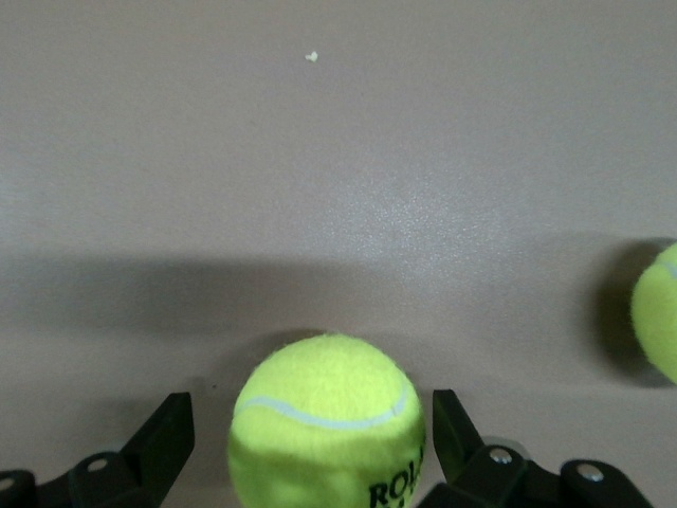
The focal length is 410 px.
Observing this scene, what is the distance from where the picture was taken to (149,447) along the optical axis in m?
0.116

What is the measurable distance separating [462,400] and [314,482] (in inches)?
3.31

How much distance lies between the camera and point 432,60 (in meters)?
0.174

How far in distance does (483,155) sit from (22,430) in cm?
21.9

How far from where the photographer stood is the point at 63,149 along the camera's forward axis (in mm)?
165

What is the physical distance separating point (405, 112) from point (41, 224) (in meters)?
0.156

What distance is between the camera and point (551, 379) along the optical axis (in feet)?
0.570

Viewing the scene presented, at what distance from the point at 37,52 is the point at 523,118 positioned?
20.4cm

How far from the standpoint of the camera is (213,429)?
0.543 feet

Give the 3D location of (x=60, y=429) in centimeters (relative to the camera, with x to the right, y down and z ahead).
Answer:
(-11.2, 6.9, 16.2)

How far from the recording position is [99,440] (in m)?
0.163

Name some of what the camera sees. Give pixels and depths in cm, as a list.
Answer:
- ball (329, 419): 11.5 cm

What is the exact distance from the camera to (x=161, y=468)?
0.123m

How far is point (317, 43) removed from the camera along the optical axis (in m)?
0.172

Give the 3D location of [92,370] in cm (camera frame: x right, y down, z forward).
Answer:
(-10.0, 4.6, 16.3)

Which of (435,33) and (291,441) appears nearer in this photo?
(291,441)

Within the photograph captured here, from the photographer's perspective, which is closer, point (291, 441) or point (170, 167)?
point (291, 441)
